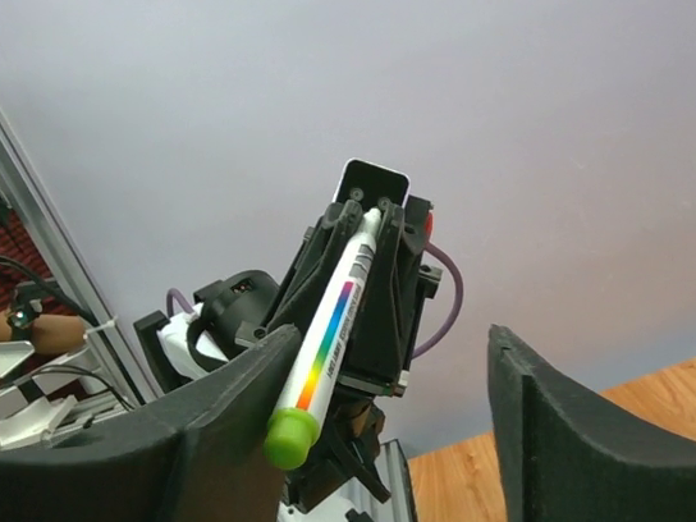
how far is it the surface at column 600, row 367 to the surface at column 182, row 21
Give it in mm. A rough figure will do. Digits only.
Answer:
736
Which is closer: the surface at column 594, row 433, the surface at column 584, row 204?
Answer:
surface at column 594, row 433
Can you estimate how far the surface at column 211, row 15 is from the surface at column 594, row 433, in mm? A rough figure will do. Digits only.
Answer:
687
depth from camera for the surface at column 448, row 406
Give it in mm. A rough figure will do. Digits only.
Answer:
816
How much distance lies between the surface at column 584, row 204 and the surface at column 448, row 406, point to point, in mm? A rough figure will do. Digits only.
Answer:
356
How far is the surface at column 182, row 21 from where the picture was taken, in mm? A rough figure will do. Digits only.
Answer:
659
